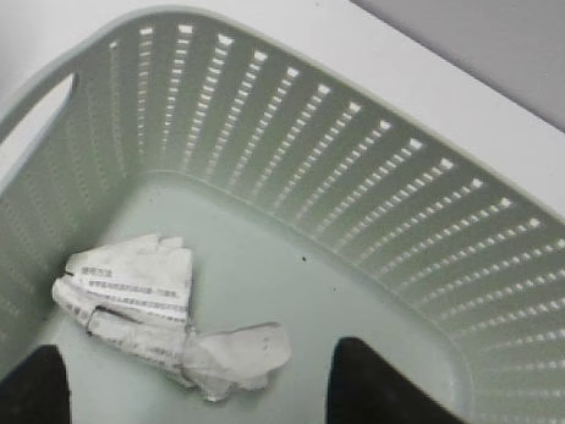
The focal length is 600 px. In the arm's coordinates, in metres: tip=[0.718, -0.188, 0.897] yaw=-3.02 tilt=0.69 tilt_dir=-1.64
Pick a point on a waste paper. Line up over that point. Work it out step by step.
Waste paper: pixel (162, 312)
Spot straight below the gripper: (149, 400)
Offset right in the image ≈ 0.002 m
Offset up in the image ≈ 0.030 m
Image right, in the arm's axes = (cos(yaw), sin(yaw)) = (cos(-3.02), sin(-3.02)) = (-0.993, -0.121)
Image up, in the arm's axes = (-sin(yaw), cos(yaw)) = (0.121, -0.993)
Move = offset right * image right + offset up * image up = 0.002 * (-0.993, -0.121) + 0.030 * (0.121, -0.993) = (0.002, -0.030) m
New position = tip + move = (0.718, -0.188) + (0.002, -0.030) = (0.720, -0.218) m
Length of the move = sqrt(0.002^2 + (-0.030)^2) = 0.030 m
Lined up before moving (within 0.02 m)? 0.030 >= 0.02, so no
